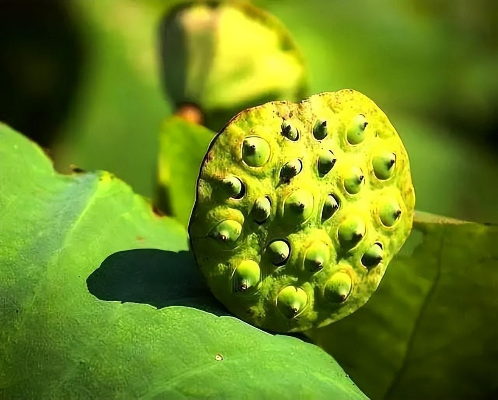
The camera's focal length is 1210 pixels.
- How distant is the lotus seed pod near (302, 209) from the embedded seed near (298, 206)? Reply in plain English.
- Roughly 0.2 cm.
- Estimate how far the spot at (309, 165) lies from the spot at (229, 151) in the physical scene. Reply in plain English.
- It comes to 3.2 cm.
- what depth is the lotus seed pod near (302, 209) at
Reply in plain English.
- 46.0 cm or so.
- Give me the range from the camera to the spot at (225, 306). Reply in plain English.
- Approximately 47.9 cm.
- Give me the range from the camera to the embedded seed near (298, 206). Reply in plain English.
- Its depth is about 45.9 cm.
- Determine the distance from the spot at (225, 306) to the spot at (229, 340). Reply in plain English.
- roughly 2.1 cm
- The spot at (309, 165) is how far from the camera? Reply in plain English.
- Roughly 46.6 cm.
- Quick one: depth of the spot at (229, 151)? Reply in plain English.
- Approximately 45.9 cm.
